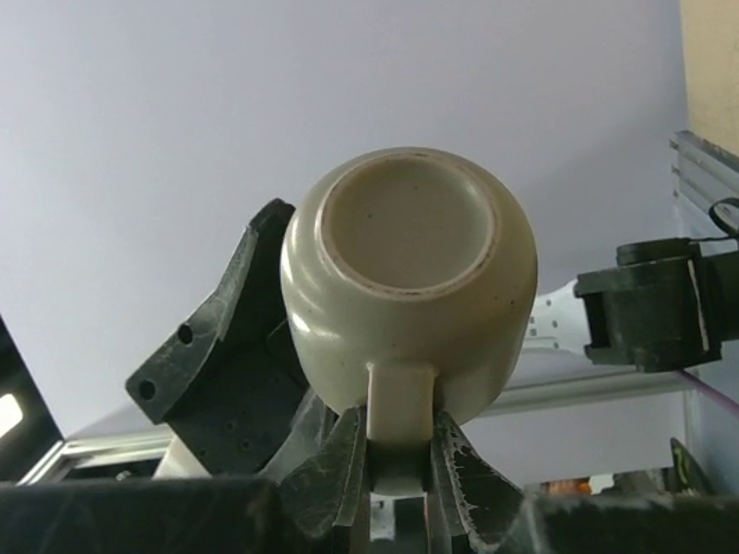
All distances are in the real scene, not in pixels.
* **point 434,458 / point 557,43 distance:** 61.7 centimeters.
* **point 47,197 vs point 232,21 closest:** Point 232,21.
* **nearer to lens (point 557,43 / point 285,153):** Point 557,43.
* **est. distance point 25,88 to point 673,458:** 96.5 centimeters.
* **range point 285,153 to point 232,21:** 15.3 centimeters.
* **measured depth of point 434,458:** 10.1 centimeters.
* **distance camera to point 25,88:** 74.2 centimeters.
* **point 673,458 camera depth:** 81.3 centimeters.
